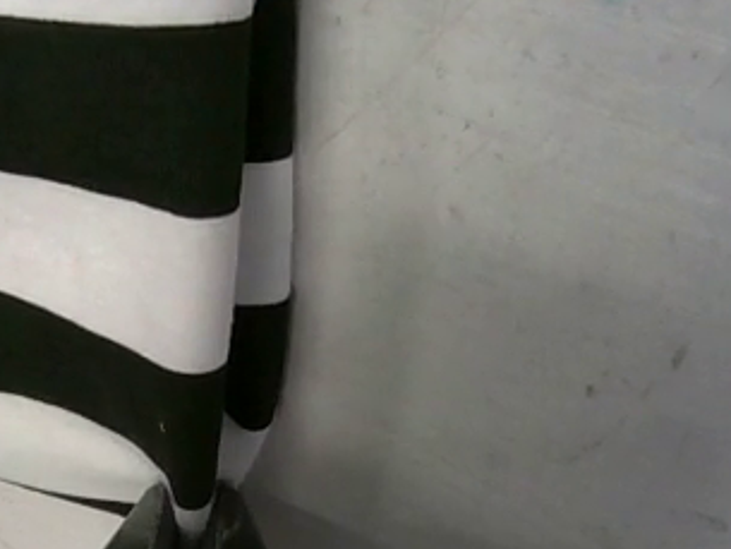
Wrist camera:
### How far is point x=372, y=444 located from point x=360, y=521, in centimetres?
1.3 centimetres

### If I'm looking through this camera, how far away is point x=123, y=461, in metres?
0.144 metres

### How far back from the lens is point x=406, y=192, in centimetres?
11.7 centimetres

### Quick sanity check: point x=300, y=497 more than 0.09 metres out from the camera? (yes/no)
yes

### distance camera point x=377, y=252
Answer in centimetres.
12.1 centimetres

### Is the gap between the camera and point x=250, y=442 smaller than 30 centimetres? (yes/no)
yes

